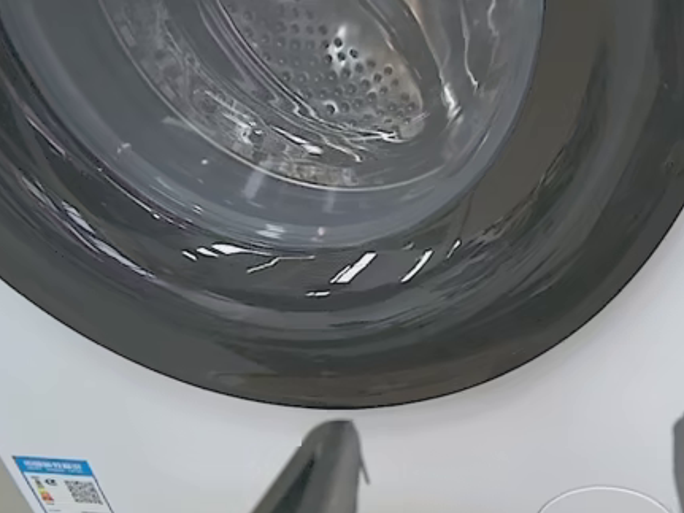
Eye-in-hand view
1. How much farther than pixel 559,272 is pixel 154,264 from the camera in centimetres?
It's 9.3 cm deeper.
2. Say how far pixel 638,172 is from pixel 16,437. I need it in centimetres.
Straight line: 52.8 cm.
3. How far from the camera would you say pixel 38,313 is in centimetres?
57.2 cm or so.
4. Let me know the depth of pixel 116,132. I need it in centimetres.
Looks like 50.7 cm.
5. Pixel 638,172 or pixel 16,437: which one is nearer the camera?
Pixel 638,172 sits closer.
